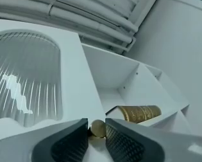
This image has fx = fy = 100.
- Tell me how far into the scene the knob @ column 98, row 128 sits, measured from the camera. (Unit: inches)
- 4.5 inches.
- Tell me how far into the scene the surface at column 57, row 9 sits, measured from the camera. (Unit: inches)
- 26.1 inches.
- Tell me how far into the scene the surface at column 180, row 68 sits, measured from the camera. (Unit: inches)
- 32.8 inches.
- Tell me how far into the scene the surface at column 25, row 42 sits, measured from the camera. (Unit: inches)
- 7.7 inches.
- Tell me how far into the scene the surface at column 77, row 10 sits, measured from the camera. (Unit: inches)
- 31.8 inches.
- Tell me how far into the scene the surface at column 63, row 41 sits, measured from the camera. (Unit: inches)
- 9.2 inches.
